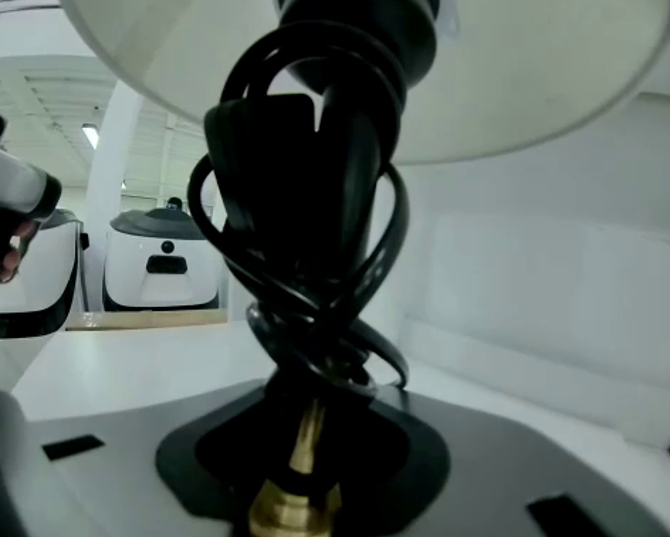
does point (487, 335) sit closer to the lens than point (176, 154) does yes
How far does point (242, 311) sit from point (437, 364)? Roughly is fine. 40 centimetres
Point (142, 128) is how far from the camera? Roughly is fine. 184 centimetres
Work out how far point (179, 138) is from the camera's viewpoint. Roughly is fine. 228 centimetres
camera to point (437, 364) distance pls
Roughly is fine. 34 centimetres
What's the z-distance of point (242, 311) from the camera? Roughly is fine. 43 centimetres
I need the actual distance from point (176, 154) to point (199, 344), not the on-screen one. Roughly is fine. 382 centimetres
Roughly how far is point (142, 128) from point (487, 335) in the actual scene? Roughly is fine. 370 centimetres
